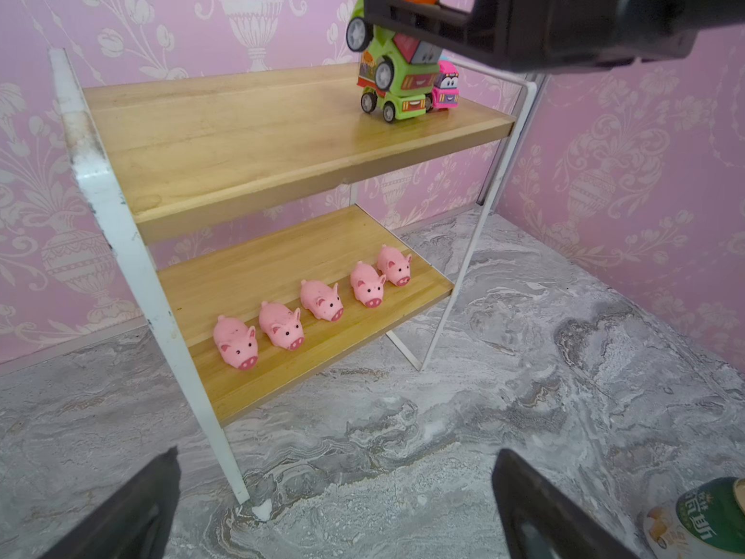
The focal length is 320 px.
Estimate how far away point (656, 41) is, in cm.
7.4
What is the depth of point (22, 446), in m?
0.382
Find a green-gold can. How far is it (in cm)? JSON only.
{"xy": [715, 545], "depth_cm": 28.9}
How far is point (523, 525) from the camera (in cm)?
8.3
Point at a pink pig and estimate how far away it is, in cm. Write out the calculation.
Location: (235, 339)
Opposite edges: (213, 335), (258, 350)
Size in the image = √((258 - 213)² + (350 - 335)²) = 47 px
Real size ≈ 4.0 cm
Distance = focal length · real size / size in the image = 320 · 4.0 / 47 = 27.2 cm
